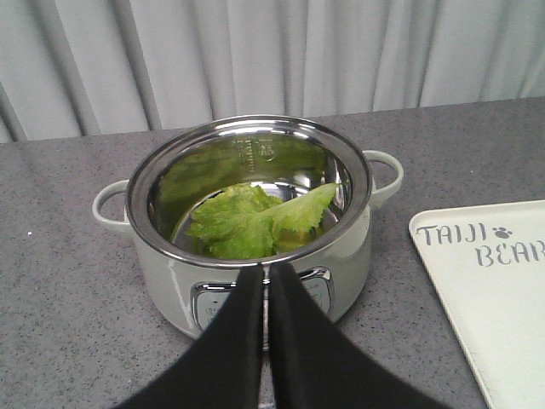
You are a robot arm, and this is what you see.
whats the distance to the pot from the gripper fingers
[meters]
0.386 m
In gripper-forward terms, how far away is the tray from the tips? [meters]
0.314 m
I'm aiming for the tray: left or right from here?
right
